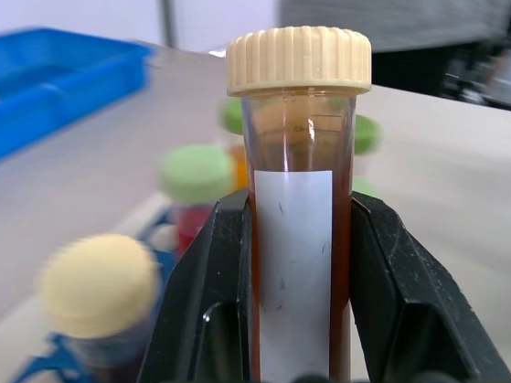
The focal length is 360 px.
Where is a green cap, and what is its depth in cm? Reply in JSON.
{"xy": [196, 174], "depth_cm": 16.3}
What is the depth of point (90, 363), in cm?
13.5
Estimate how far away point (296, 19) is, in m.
0.857
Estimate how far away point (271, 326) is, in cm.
8.4
